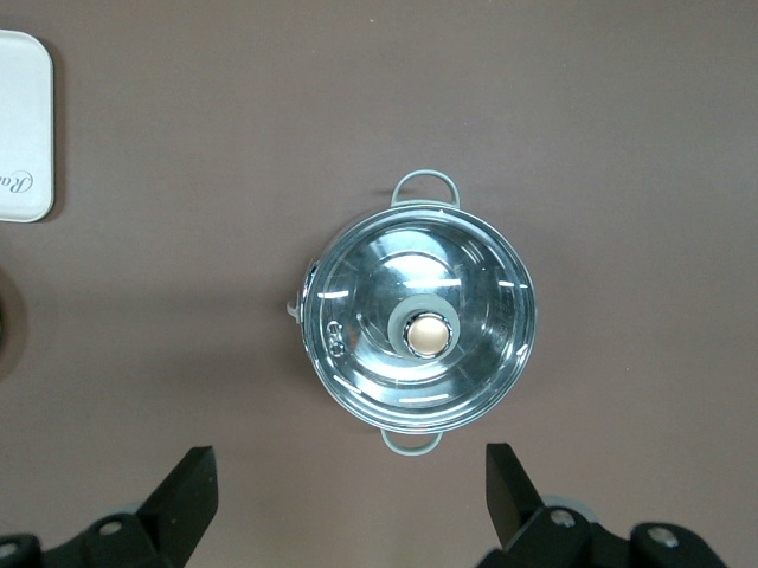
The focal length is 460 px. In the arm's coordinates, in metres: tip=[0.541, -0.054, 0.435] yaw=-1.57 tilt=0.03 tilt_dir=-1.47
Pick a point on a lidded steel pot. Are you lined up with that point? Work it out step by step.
Lidded steel pot: at (416, 316)
Where the gripper would land: (361, 298)
Offset right in the picture: about 0.052 m
Offset up in the picture: about 0.000 m
Picture right, in the arm's axes = (cos(yaw), sin(yaw)) = (cos(-1.57), sin(-1.57)) = (0.001, -1.000)
Picture up, in the arm's axes = (-sin(yaw), cos(yaw)) = (1.000, 0.001)
Move = offset right * picture right + offset up * picture up = 0.052 * (0.001, -1.000) + 0.000 * (1.000, 0.001) = (0.000, -0.052) m
New position = tip + move = (0.541, -0.054) + (0.000, -0.052) = (0.541, -0.106) m
Distance to move = sqrt(0.000^2 + (-0.052)^2) = 0.052 m
Lined up (within 0.02 m)? 0.052 >= 0.02, so no
